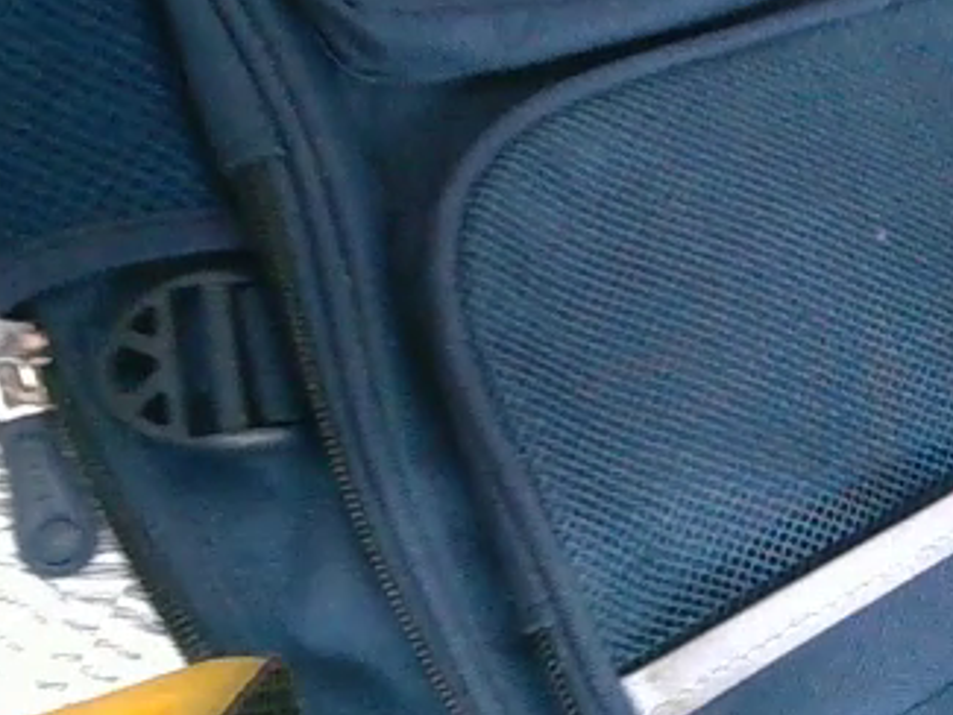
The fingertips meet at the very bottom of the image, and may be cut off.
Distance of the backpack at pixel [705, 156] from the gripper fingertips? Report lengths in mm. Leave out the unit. 132
